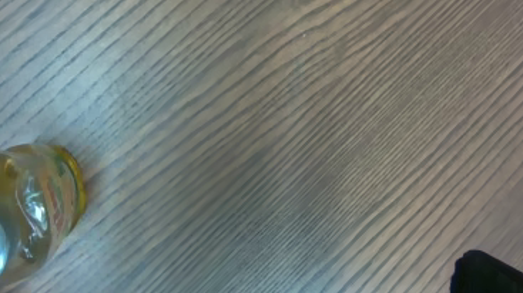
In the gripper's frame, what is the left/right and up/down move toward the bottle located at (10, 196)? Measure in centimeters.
9.1 centimeters to the left / 4.2 centimeters down.

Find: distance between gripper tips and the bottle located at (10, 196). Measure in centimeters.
13.0 centimeters.

